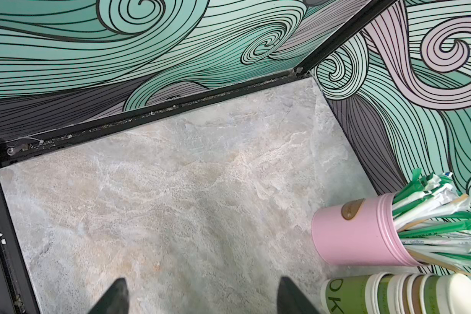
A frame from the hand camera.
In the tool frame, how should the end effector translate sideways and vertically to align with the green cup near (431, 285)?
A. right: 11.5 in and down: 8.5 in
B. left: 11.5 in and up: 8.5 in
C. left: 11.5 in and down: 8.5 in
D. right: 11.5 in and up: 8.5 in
A
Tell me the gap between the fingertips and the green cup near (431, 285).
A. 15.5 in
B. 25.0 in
A
